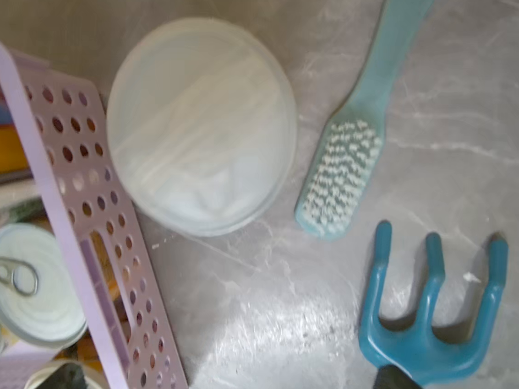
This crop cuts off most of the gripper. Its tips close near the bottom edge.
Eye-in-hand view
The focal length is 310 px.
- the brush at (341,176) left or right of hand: right
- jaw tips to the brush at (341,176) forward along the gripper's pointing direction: 109 mm
